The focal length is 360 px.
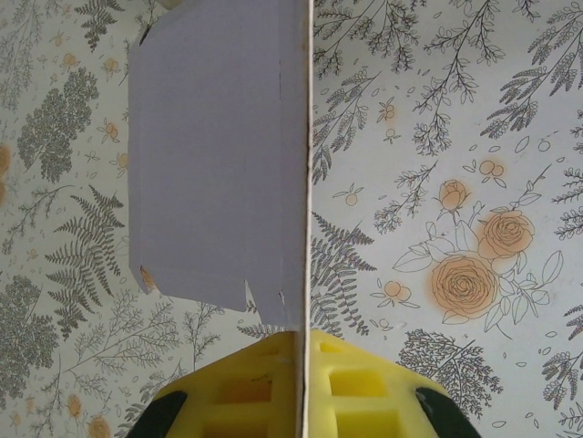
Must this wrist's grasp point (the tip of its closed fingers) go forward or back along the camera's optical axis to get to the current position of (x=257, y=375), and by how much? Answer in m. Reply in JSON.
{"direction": "back", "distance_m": 0.023}

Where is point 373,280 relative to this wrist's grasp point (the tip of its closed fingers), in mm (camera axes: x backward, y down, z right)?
(-151, 8, 52)

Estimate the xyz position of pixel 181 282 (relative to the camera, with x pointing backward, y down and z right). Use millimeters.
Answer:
(-301, 53, -96)

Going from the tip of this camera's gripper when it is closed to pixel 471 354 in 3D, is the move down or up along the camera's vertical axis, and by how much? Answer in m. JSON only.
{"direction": "down", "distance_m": 0.051}

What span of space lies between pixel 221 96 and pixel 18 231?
0.29 metres

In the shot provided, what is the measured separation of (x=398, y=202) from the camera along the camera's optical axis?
23.9cm

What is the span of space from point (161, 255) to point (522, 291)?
0.27 m

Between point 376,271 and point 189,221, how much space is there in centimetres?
15.5

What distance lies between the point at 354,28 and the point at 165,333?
0.947 ft

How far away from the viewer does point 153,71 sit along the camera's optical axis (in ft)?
1.01

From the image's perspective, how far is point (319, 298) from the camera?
0.26 metres

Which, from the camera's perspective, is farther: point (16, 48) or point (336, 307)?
point (16, 48)

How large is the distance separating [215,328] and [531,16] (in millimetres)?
307

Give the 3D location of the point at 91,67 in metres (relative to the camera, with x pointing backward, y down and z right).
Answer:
(-0.345, -0.150, -0.200)

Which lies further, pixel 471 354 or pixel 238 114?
pixel 238 114

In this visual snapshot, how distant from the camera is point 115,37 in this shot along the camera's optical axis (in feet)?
1.10

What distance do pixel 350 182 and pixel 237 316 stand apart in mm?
138

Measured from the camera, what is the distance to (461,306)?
0.23m

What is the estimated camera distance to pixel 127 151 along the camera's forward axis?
12.80 inches

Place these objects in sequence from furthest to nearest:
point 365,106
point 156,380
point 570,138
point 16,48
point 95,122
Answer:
point 16,48 → point 95,122 → point 156,380 → point 365,106 → point 570,138

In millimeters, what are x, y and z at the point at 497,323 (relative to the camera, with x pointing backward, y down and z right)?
(-217, 64, 126)

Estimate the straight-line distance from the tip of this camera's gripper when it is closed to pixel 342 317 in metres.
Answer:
0.17

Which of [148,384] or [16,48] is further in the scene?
[16,48]

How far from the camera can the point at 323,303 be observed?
257mm

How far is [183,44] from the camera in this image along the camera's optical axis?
0.29m

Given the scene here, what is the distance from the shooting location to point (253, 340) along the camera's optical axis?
10.95 inches

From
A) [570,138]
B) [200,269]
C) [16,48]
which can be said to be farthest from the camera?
[16,48]
